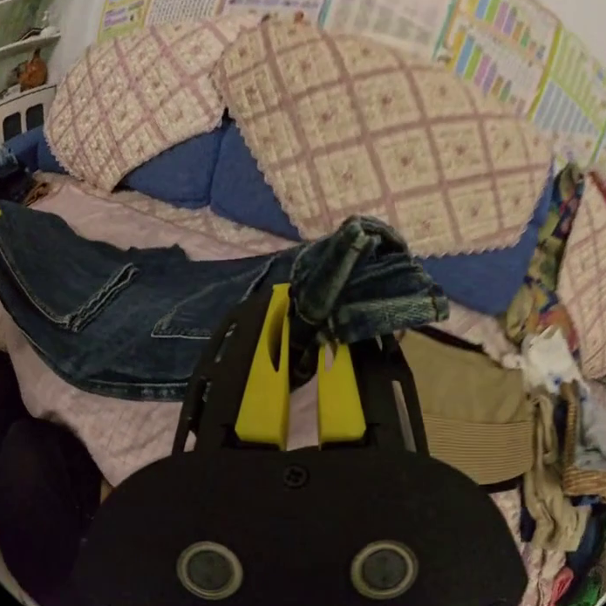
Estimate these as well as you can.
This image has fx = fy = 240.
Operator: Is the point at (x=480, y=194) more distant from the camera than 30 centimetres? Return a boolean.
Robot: true
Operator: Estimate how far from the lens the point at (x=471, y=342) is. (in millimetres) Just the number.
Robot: 757
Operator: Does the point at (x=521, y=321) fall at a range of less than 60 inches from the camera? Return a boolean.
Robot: true
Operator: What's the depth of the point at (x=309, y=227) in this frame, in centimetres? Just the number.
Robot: 77.1
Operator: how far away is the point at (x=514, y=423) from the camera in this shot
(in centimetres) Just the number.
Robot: 45.6
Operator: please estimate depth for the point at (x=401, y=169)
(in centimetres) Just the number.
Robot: 64.9
